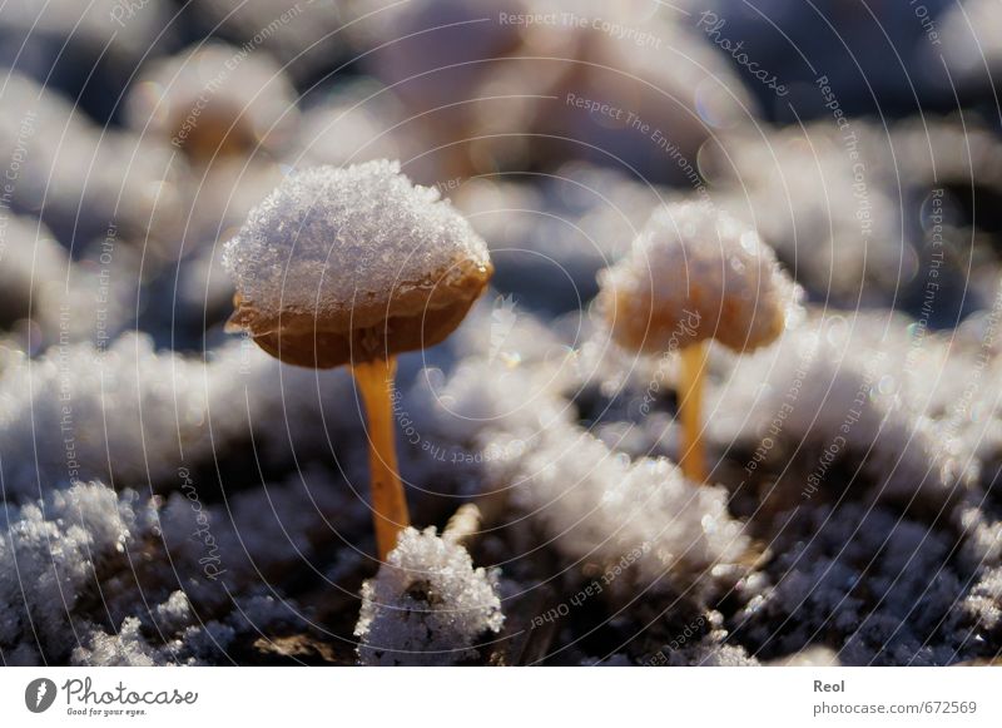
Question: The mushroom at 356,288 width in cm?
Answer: 2.6 cm

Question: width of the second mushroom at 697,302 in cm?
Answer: 2.1 cm

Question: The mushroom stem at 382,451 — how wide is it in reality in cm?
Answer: 0.3 cm

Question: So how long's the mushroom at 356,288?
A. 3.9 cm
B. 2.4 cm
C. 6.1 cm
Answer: A.

